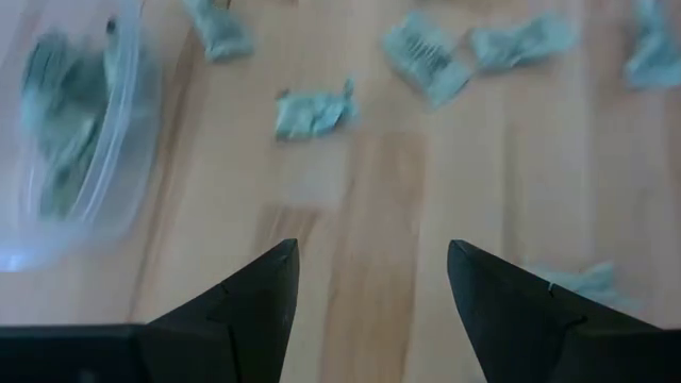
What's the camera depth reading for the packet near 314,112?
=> 7.5 inches
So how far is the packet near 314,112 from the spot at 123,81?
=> 3.6 inches
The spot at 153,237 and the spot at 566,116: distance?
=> 9.4 inches
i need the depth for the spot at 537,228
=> 7.1 inches
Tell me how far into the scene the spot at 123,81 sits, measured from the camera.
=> 6.2 inches
